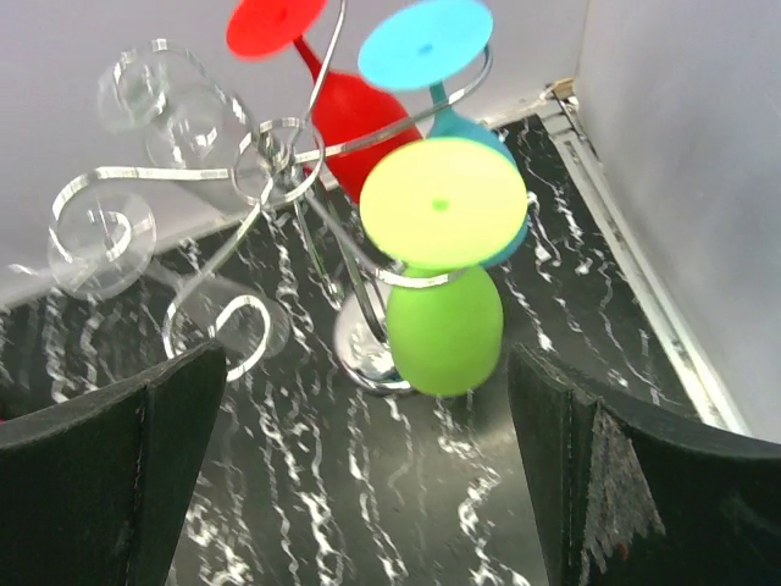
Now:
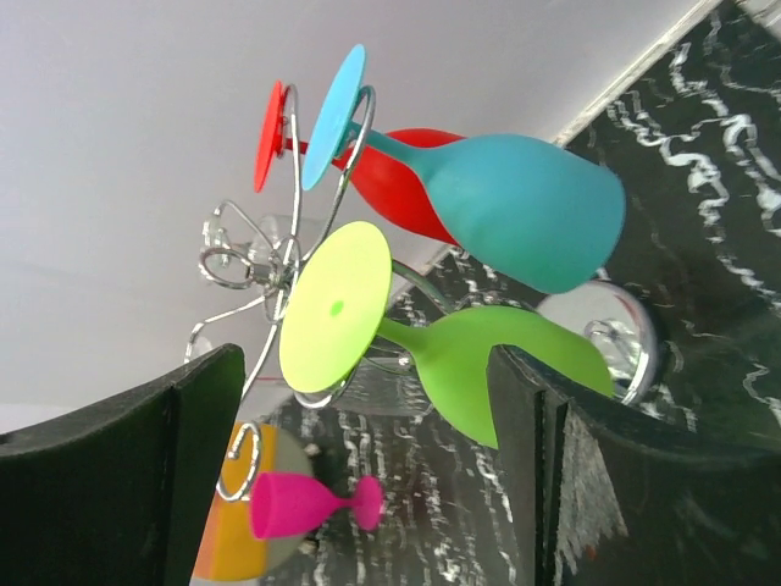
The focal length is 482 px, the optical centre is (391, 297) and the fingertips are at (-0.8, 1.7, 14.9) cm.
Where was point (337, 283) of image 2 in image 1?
[441, 184]
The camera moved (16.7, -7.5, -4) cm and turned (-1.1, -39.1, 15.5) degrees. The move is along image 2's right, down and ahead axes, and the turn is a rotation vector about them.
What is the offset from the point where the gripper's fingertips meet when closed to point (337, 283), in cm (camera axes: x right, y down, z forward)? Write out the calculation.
Match in image 1: (441, 184)
Lens distortion: small
Without the rotation = (441, 184) rotated by (1.1, 39.1, -15.5) degrees = (813, 61)
Parallax in x = 813 - 337 = 476 px
Pixels from centre = 813 - 391 = 422 px
Depth = (focal length * move right - pixels from centre * move ahead) / parallax = (482 * 16.7 - 422 * (-4)) / 476 = (8049.4 - (-1688)) / 476 = 9737.4 / 476 = 20.5 cm
Right of the camera = (x - centre x) * depth / focal length = (337 - 391) * 20.5 / 482 = -2.3 cm
Down from the camera = (y - centre y) * depth / focal length = (283 - 297) * 20.5 / 482 = -0.6 cm
Offset = (right, down, depth) - fingertips = (-2.3, -0.6, 20.5) - (-0.8, 1.7, 14.9) = (-1.5, -2.3, 5.6) cm
Would the fingertips close on that exact spot? no
